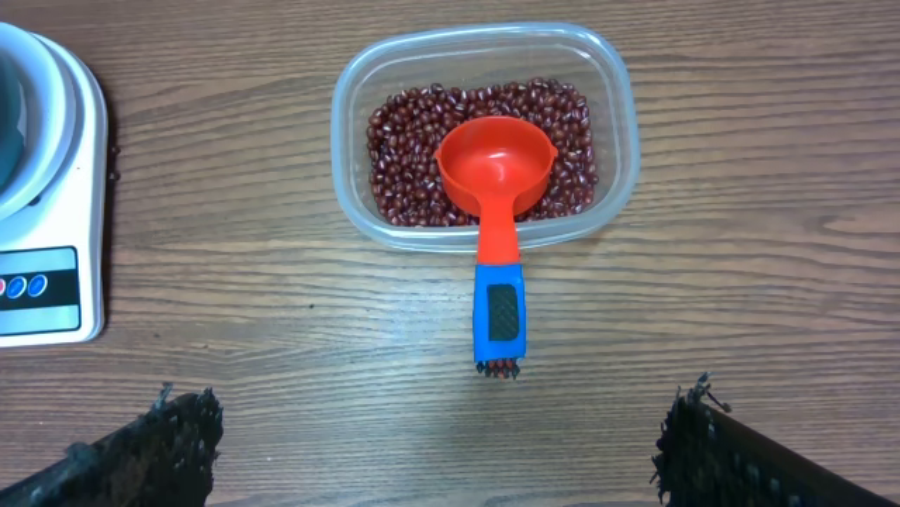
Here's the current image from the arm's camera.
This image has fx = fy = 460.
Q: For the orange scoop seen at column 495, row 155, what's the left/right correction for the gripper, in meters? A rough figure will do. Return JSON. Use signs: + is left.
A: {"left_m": -0.03}
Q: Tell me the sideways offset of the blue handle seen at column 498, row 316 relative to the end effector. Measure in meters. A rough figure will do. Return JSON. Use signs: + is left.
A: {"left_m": -0.02}
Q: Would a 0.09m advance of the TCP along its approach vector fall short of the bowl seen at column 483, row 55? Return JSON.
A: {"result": true}
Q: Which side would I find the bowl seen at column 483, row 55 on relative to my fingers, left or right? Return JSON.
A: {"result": "right"}
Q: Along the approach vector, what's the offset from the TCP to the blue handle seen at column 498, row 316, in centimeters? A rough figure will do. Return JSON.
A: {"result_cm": 10}
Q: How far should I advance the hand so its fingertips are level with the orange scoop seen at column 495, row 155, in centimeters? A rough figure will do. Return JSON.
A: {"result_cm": 21}
